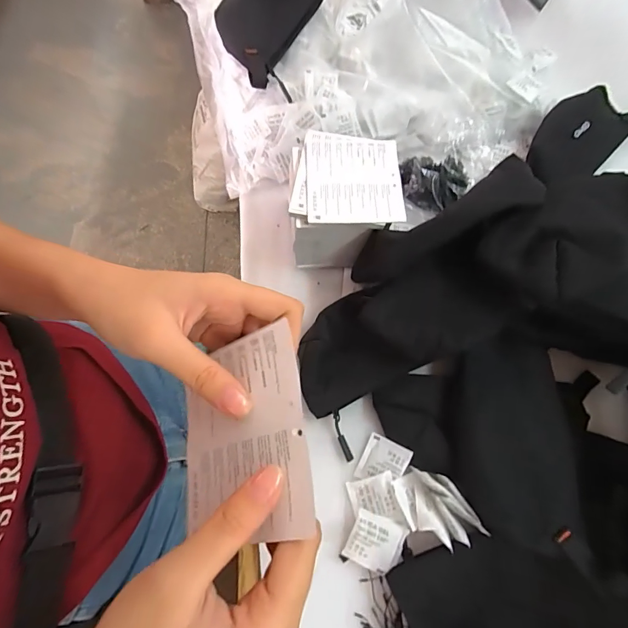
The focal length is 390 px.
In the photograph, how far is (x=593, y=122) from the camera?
495 millimetres

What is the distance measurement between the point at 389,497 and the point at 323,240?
246mm

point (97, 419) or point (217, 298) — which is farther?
point (97, 419)

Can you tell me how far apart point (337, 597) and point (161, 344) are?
10.71 inches

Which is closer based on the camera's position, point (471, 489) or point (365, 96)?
point (471, 489)

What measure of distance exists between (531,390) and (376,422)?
16.0 centimetres

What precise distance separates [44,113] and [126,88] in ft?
1.093

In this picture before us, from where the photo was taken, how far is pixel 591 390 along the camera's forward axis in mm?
389

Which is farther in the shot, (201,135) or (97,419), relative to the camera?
(201,135)

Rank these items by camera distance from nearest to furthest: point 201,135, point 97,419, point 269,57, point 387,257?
point 97,419 < point 387,257 < point 269,57 < point 201,135

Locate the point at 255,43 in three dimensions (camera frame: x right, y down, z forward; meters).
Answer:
(-0.067, -0.309, 0.442)

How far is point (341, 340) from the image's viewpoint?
366 millimetres

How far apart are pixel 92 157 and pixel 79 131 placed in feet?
0.564

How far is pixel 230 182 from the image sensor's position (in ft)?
1.555

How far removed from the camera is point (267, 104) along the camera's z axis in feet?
1.504

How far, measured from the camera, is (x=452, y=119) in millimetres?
473

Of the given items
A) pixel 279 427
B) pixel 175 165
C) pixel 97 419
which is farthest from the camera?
pixel 175 165

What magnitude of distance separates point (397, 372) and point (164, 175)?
133.7 cm

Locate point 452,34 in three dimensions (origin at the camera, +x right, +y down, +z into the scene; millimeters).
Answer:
(177, -355, 493)

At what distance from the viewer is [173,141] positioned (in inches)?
57.85

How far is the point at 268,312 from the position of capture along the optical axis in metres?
0.210

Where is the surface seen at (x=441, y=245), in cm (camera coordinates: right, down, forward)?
(11.2, -6.0, 34.0)

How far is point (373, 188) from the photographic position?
1.214 ft
